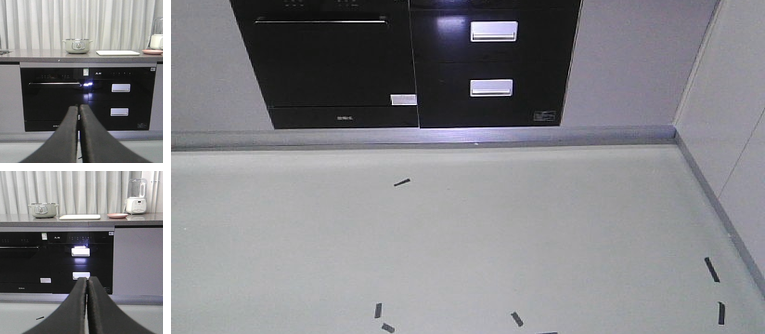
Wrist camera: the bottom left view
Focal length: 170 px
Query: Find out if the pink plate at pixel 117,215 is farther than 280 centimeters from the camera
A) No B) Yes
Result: A
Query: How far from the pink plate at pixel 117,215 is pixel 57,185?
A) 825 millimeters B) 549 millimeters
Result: A
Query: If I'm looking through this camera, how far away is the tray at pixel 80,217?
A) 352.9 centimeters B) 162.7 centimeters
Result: B
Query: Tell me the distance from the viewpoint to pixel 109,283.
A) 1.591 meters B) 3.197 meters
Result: A
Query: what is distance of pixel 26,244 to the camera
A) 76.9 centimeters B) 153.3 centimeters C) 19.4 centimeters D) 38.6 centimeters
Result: B
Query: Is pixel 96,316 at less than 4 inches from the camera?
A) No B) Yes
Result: B
